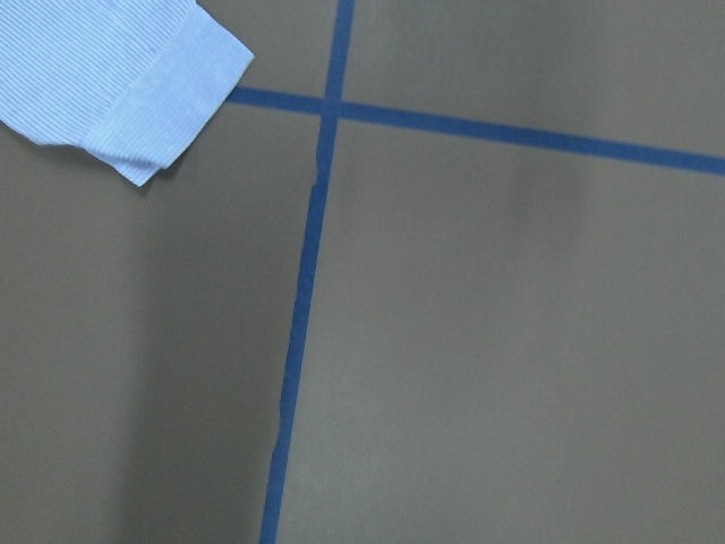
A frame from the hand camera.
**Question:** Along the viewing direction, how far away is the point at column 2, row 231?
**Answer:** 31.2 centimeters

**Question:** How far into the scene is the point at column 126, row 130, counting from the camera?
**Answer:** 29.8 centimeters

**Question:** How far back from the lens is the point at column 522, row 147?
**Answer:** 30.5 centimeters

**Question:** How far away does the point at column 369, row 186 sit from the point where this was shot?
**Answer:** 30.8 centimeters

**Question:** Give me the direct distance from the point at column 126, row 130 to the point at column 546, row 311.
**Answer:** 26.5 centimeters

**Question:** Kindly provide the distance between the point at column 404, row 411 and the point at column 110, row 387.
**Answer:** 17.9 centimeters

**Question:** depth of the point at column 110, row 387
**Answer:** 31.7 centimeters

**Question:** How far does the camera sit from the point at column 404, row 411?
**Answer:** 31.5 centimeters

